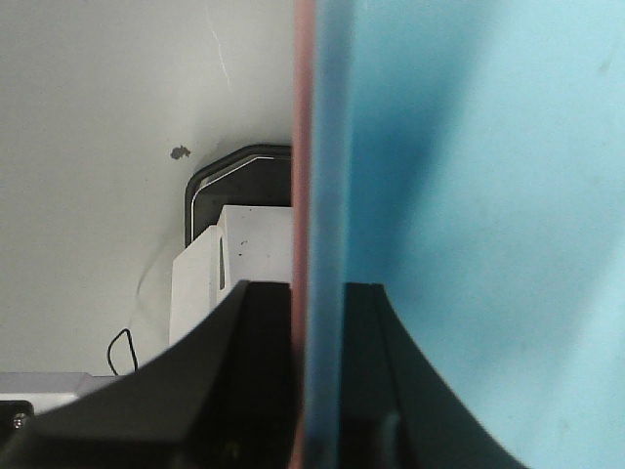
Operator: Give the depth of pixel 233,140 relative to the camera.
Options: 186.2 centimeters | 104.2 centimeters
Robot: 104.2 centimeters
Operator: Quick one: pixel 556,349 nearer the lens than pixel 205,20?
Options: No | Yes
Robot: Yes
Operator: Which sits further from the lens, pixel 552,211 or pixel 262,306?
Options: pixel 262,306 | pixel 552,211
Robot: pixel 552,211
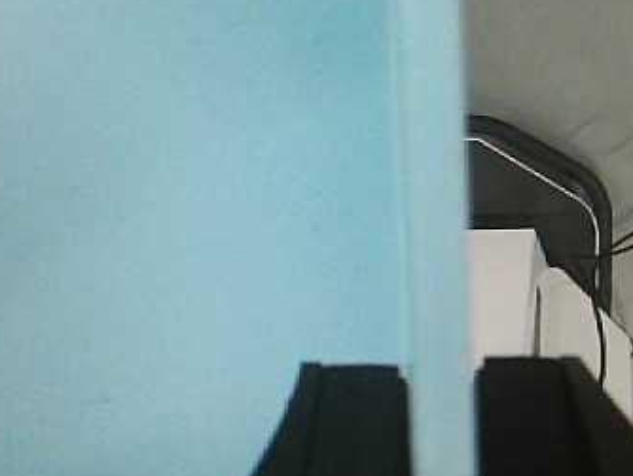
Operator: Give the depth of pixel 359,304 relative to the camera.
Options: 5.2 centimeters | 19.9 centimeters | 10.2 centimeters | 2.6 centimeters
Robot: 19.9 centimeters
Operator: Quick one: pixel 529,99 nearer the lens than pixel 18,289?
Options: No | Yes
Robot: No
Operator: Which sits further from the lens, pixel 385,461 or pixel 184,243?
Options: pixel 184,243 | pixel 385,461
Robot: pixel 184,243
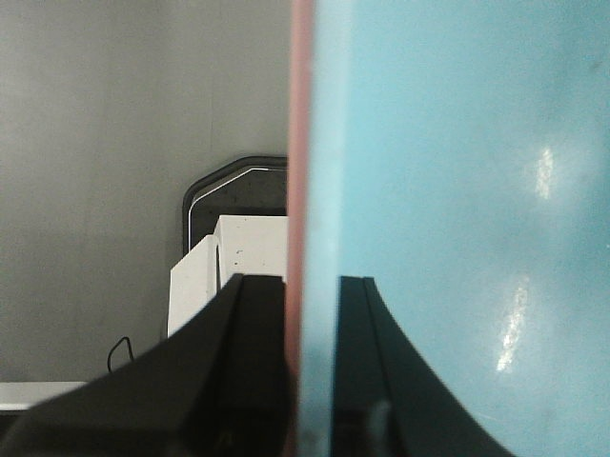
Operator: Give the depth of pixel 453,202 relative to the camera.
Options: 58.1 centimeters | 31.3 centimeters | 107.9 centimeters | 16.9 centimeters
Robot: 16.9 centimeters
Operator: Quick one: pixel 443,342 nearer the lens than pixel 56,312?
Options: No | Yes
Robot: Yes
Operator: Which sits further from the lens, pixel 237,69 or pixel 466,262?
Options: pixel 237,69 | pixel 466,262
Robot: pixel 237,69
